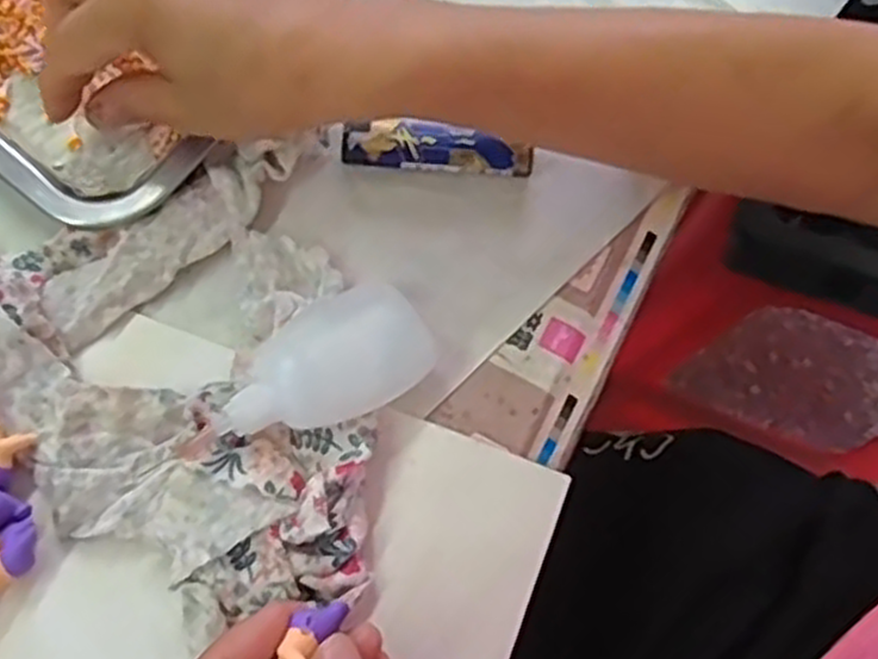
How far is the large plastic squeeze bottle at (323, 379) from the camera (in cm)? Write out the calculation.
Edges: (183, 448), (434, 363)
Physical size ≈ 10.0 cm
Apparent size = √((434 - 183)² + (448 - 363)²) = 265 px
Focal length ≈ 880 px
Distance from the camera = focal length × physical size / apparent size = 880 × 10.0 / 265 = 33.2 cm
